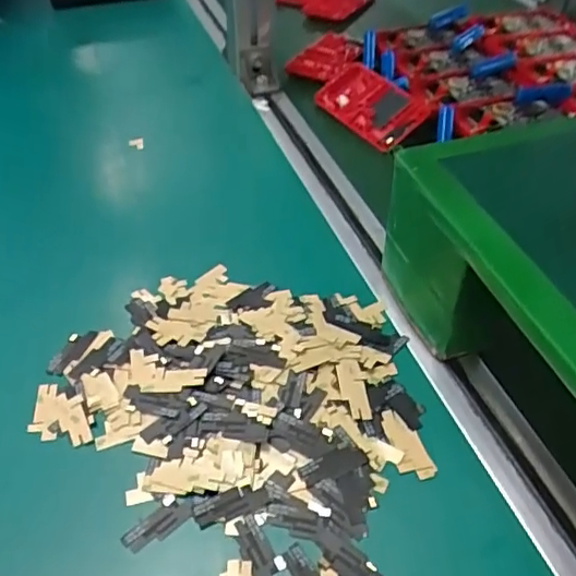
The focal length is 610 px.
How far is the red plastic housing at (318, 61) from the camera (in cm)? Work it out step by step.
Edge pixels: (285, 71), (361, 44)
True size: about 9.6 cm
Size in the image = sqrt((361 - 285)^2 + (71 - 44)^2) = 81 px
Distance = focal length * true size / size in the image = 610 * 9.6 / 81 = 72.3 cm
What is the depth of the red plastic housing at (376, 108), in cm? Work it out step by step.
Edge pixels: (334, 77), (412, 132)
True size: about 9.8 cm
Size in the image = sqrt((412 - 334)^2 + (132 - 77)^2) = 95 px
Distance = focal length * true size / size in the image = 610 * 9.8 / 95 = 62.9 cm
